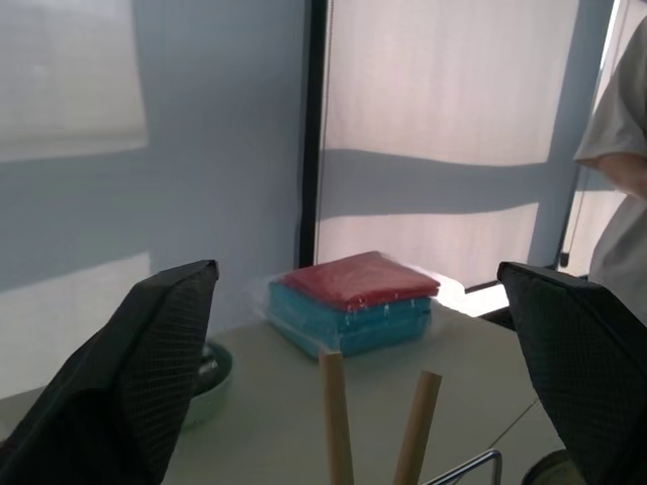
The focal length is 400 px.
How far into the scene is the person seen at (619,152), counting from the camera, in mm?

820

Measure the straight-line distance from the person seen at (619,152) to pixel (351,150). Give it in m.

0.565

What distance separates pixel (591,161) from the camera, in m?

0.851

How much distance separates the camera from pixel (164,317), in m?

0.070

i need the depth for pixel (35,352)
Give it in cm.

63.0

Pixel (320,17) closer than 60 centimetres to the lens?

No.

